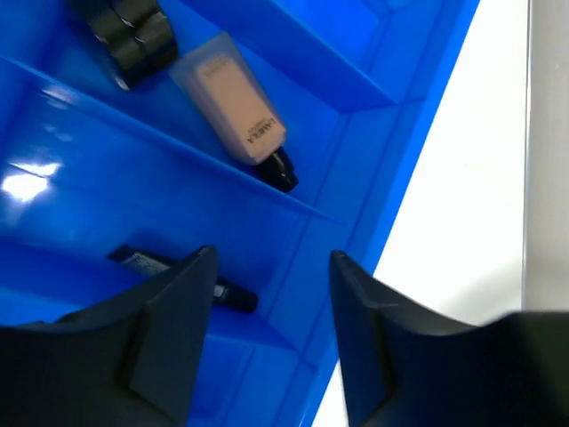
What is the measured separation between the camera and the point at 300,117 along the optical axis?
0.810 feet

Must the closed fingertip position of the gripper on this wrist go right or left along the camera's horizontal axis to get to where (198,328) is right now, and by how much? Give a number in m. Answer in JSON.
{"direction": "left", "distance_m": 0.022}

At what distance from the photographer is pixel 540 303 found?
49.3cm

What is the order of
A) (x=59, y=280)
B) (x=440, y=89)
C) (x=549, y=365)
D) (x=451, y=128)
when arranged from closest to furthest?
(x=549, y=365)
(x=59, y=280)
(x=440, y=89)
(x=451, y=128)

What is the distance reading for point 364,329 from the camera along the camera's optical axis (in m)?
0.08

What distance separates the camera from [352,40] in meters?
0.26

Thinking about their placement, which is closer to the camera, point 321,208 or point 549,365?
point 549,365

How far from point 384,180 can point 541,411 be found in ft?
0.58

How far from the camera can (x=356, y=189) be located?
0.709ft

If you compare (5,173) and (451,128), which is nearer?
(5,173)

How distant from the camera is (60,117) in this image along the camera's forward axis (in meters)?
0.18

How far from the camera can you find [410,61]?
0.716 feet

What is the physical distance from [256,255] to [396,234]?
143 millimetres

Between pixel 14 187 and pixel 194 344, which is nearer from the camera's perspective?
pixel 194 344

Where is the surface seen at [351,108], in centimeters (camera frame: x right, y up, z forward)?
(4.7, 7.6, 24.6)

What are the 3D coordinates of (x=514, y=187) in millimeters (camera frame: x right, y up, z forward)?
(269, 34, 405)

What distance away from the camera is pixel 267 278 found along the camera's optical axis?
25.2 centimetres

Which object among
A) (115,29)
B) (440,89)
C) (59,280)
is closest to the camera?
(115,29)

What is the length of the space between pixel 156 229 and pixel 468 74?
31.8cm

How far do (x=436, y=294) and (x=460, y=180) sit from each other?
121mm

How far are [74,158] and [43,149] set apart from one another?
0.01m

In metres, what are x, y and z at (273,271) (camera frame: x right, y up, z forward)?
(-0.008, -0.040, 0.252)

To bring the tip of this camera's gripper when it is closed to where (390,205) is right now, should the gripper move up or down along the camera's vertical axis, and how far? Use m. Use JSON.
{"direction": "up", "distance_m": 0.023}

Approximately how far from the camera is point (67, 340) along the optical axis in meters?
0.05

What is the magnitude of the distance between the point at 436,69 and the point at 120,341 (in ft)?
0.68

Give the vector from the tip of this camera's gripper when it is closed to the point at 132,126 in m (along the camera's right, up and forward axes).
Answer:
(-0.062, 0.057, 0.006)

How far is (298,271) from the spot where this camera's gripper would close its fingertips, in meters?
0.09
